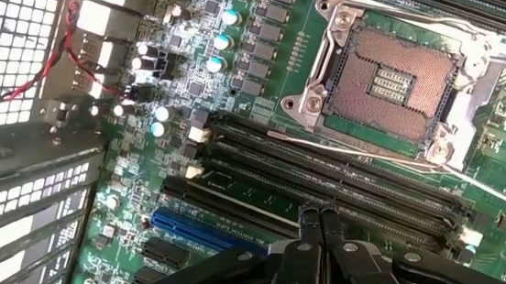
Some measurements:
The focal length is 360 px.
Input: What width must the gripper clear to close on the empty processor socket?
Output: 5.9 centimetres
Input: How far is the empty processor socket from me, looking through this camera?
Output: 19.1 centimetres
